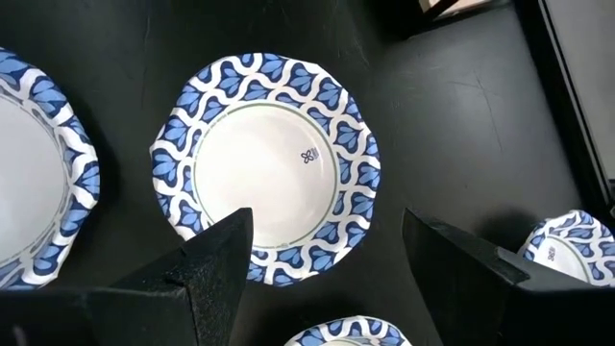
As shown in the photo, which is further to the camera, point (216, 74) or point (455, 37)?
point (455, 37)

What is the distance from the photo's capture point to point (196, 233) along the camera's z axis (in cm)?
23.0

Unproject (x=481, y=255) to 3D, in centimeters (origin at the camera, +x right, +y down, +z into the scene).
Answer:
(4.0, 1.9, 7.1)

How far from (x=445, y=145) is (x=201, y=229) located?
0.280m

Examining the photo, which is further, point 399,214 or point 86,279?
point 399,214

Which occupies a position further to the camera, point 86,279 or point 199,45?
point 199,45

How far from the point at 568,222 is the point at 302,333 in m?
0.328

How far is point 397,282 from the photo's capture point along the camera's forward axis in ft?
1.077

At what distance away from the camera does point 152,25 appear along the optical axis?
0.876ft

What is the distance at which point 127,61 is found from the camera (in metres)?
0.259

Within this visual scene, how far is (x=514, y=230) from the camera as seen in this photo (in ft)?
1.267

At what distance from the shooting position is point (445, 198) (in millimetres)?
355

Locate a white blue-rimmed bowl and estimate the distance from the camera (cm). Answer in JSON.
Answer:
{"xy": [274, 183], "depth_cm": 29.0}

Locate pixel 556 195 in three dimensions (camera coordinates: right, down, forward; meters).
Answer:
(0.336, 0.033, 0.414)

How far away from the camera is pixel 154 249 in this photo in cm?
25.7

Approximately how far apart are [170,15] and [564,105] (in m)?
0.496

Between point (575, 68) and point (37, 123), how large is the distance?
0.611 metres

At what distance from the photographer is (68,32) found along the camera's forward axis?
247 mm
